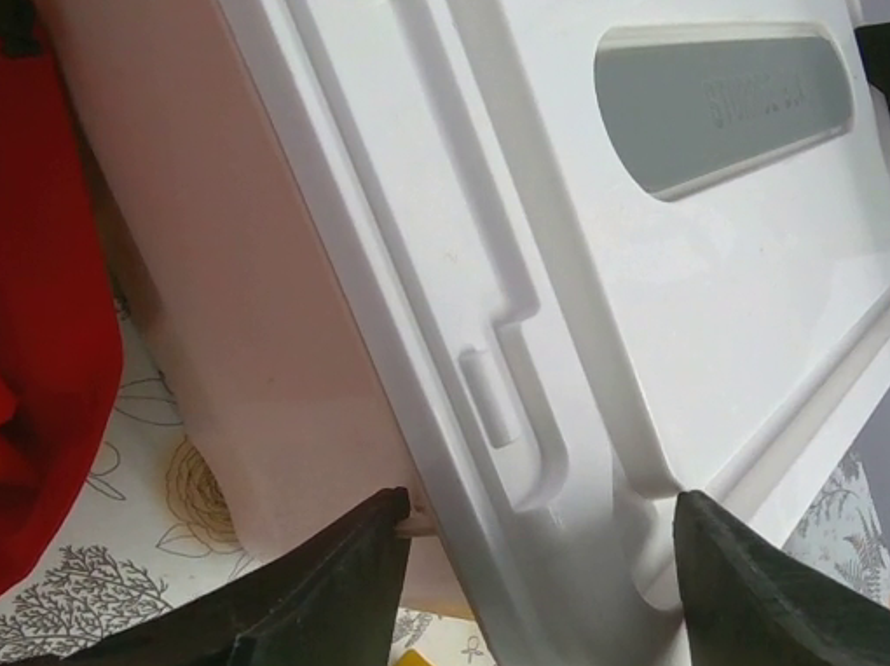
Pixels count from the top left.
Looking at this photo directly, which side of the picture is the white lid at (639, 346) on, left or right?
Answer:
right
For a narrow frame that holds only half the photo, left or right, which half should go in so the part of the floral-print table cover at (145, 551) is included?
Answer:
left
